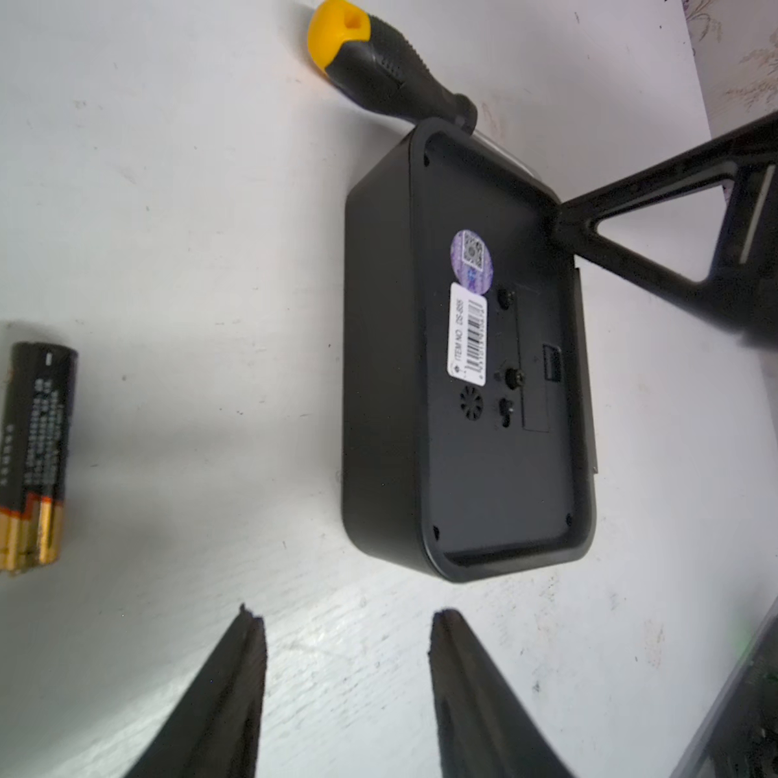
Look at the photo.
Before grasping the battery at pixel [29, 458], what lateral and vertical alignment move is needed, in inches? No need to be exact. Shift 3 in left and 1 in up.
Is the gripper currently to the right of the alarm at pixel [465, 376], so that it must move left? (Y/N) N
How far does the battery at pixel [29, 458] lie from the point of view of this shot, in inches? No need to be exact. Estimated at 4 in.
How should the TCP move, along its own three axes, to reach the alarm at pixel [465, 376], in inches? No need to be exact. Shift 2 in right, 1 in up and 3 in forward.
